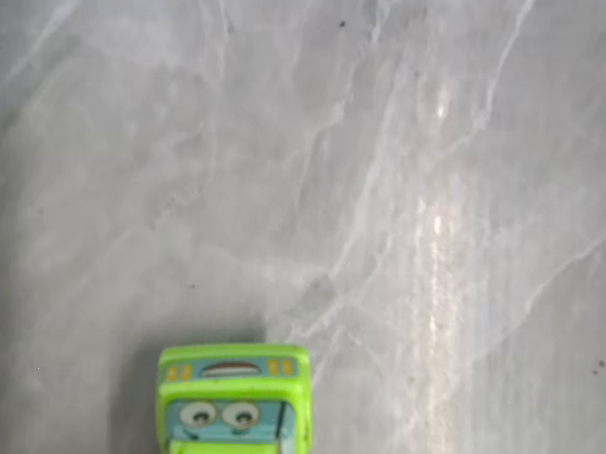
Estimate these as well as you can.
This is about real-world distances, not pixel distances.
Distance, the spot at pixel [473, 139] to the spot at pixel [127, 110]? Answer: The distance is about 8.1 cm.
How far is the spot at pixel [503, 162] from where the picture was taken? Answer: Maybe 13.0 cm.
The spot at pixel [264, 280] from the spot at pixel [503, 162], distance? Answer: Close to 6.2 cm.
